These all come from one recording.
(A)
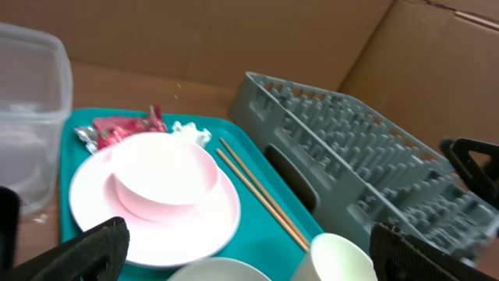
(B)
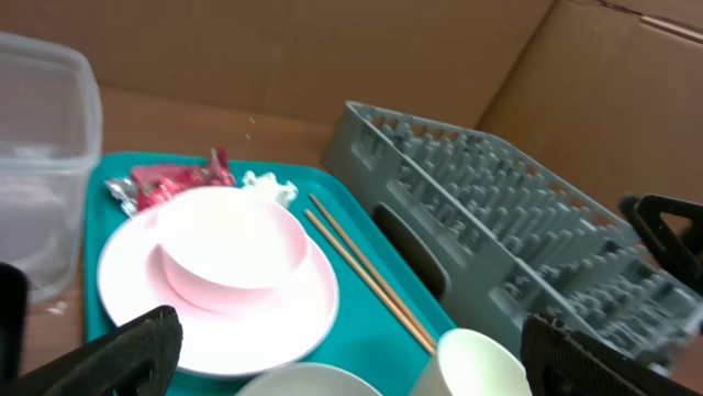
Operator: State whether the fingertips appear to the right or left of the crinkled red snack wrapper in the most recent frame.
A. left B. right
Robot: B
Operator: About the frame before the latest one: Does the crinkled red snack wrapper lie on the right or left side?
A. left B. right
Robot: A
